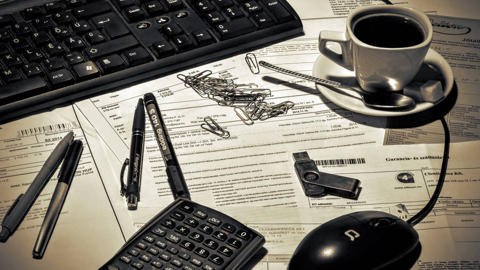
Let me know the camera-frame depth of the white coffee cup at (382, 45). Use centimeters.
It's 51.9 cm away.

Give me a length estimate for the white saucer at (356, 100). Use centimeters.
About 11.6 cm, I think.

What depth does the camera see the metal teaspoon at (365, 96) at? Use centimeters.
54.2 cm, roughly.

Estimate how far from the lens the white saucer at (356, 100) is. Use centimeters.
Roughly 54.5 cm.

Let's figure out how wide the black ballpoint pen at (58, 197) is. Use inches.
Just about 0.4 in.

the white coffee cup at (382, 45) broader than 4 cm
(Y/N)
Y

